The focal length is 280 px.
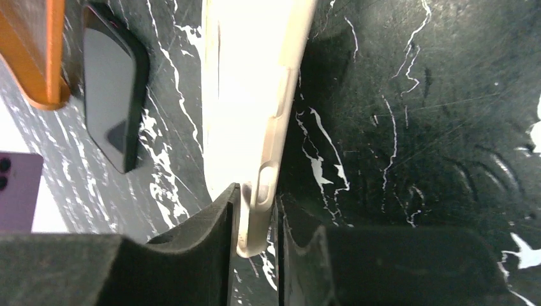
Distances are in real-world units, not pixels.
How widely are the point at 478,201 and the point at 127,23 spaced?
0.235 metres

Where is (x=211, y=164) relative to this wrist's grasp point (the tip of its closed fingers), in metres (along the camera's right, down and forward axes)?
(-0.026, -0.012, 0.010)

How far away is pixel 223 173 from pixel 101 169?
283mm

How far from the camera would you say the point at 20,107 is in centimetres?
51.7

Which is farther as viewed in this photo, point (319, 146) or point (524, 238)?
point (319, 146)

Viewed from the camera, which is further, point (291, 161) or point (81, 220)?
point (81, 220)

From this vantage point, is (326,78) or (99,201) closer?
(326,78)

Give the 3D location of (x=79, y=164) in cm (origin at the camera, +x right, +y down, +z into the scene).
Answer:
(-28.8, 1.3, 41.2)

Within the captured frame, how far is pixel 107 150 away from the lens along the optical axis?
0.942ft

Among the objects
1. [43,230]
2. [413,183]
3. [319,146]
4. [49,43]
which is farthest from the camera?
[43,230]

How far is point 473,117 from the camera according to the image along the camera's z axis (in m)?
0.094

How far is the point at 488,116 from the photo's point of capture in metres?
0.091

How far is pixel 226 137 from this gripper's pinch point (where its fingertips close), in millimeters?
33

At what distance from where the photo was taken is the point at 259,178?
120 millimetres

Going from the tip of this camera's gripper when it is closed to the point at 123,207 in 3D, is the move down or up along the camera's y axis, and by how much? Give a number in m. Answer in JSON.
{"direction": "down", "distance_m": 0.050}

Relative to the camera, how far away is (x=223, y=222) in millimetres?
100

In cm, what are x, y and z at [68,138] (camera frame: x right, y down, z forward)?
(-29.5, -2.5, 39.8)

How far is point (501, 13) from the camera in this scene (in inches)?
3.17

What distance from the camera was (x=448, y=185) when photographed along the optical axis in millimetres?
106

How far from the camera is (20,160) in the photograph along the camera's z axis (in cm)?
28.8

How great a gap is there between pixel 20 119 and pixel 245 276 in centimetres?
61.7

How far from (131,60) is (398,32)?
17.5 centimetres

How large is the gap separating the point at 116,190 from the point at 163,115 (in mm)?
190

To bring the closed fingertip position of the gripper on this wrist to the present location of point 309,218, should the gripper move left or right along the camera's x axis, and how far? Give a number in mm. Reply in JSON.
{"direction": "right", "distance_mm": 21}

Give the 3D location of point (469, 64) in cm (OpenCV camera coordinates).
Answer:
(6.5, -3.0, 8.9)

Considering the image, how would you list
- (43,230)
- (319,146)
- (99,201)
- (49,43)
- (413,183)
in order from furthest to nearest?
1. (43,230)
2. (99,201)
3. (49,43)
4. (319,146)
5. (413,183)

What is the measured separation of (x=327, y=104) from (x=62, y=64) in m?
0.325
